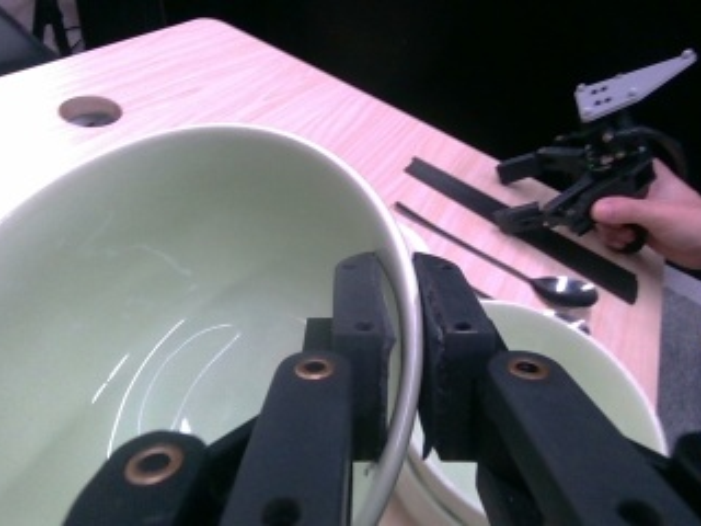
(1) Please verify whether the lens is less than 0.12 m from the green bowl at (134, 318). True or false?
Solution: false
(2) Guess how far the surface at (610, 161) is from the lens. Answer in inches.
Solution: 15.8
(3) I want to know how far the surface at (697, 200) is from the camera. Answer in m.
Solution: 0.402
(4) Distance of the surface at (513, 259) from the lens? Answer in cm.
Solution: 41.9
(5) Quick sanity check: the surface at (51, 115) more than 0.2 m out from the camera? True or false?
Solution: true
